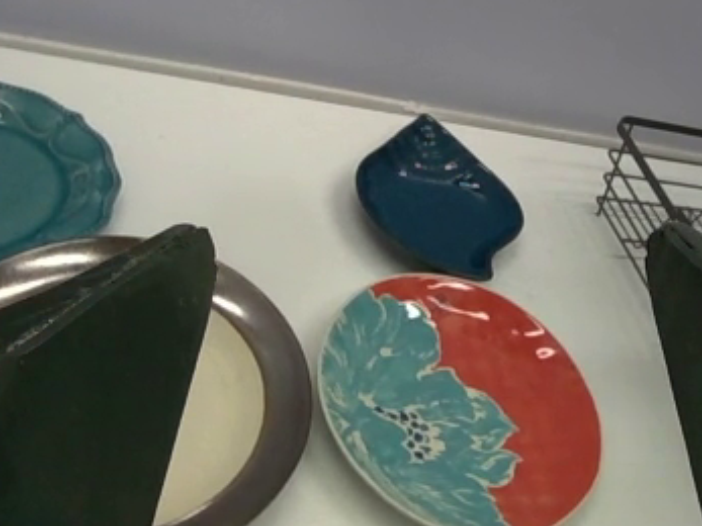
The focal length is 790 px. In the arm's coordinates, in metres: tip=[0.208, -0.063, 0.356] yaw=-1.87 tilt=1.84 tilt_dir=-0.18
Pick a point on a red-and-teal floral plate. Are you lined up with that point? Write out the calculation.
Red-and-teal floral plate: pixel (458, 405)
Spot straight below the gripper: below the picture
Offset right in the picture ≈ 0.144 m
Offset up in the picture ≈ 0.250 m
Picture right, in the arm's axes = (cos(yaw), sin(yaw)) = (cos(-1.87), sin(-1.87)) = (-0.295, -0.956)
Picture up, in the arm's axes = (-sin(yaw), cos(yaw)) = (0.956, -0.295)
Move = offset right · picture right + offset up · picture up = 0.144 · (-0.295, -0.956) + 0.250 · (0.956, -0.295) = (0.197, -0.211) m
New position = tip + move = (0.208, -0.063) + (0.197, -0.211) = (0.405, -0.274) m
Distance to move = √(0.197² + (-0.211)²) = 0.289 m
Lined up (within 0.02 m)? 0.289 ≥ 0.02, so no
